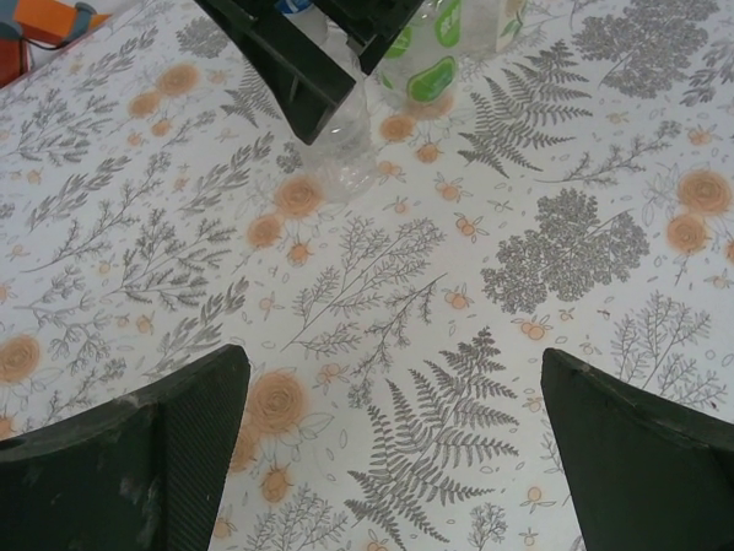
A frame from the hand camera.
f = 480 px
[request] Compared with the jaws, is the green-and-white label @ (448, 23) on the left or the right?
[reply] right
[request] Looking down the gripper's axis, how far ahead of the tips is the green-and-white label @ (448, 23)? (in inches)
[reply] 11.7
